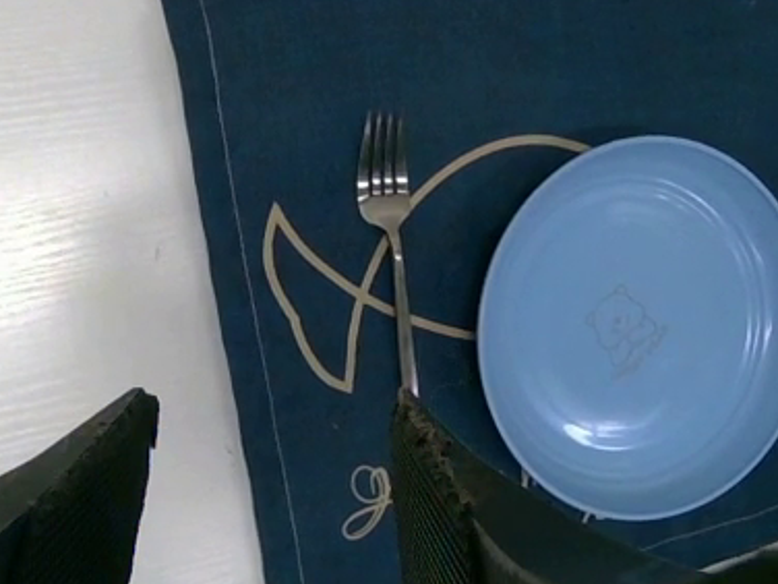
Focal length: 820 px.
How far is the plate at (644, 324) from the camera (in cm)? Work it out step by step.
Real span ≈ 20.0 cm
Edges: (645, 137), (645, 518)
Span in pixels = 518 − 137 = 381 px
Depth = focal length × real span ÷ span in pixels = 820 × 20.0 ÷ 381 = 43.0 cm
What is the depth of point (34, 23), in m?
0.363
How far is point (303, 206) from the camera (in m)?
0.394
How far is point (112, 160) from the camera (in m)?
0.375
